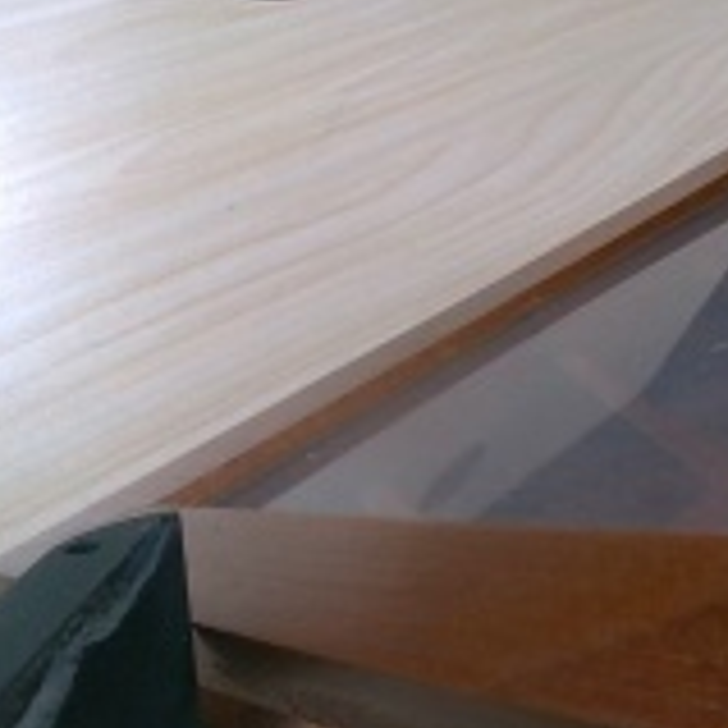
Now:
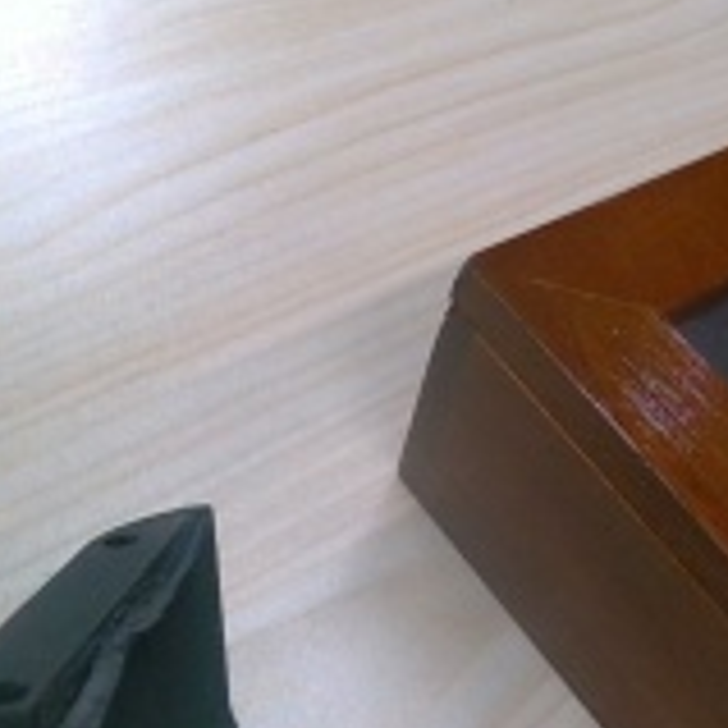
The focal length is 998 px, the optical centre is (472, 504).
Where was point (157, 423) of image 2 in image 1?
out of view
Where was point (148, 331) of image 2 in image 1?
out of view
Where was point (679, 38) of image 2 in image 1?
[399, 221]
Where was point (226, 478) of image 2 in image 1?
out of view
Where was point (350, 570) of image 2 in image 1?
out of view
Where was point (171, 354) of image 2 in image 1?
out of view
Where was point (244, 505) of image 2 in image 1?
out of view
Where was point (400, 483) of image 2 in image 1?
hidden
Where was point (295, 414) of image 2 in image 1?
out of view
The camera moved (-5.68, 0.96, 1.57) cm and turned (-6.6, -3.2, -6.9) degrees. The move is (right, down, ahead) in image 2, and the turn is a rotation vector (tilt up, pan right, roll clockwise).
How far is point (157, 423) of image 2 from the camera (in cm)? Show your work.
Same point in image 1: out of view, so can't triangulate
Depth ≈ 19.5 cm
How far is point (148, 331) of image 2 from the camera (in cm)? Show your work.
Same point in image 1: out of view, so can't triangulate
Depth ≈ 20.6 cm
